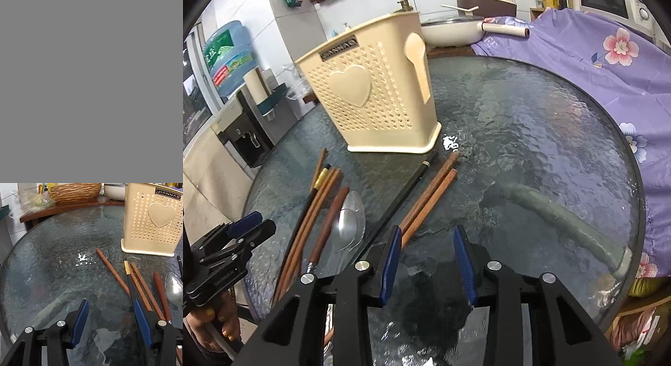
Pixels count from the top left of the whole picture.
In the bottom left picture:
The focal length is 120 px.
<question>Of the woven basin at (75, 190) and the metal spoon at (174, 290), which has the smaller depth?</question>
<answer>metal spoon</answer>
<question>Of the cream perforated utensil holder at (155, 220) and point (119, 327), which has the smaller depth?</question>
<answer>point (119, 327)</answer>
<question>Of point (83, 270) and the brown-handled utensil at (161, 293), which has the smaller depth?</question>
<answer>brown-handled utensil at (161, 293)</answer>
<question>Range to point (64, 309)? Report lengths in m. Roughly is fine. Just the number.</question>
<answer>0.16</answer>
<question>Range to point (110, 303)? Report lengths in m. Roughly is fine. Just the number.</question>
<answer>0.16</answer>
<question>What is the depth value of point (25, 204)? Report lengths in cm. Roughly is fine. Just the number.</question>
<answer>57</answer>
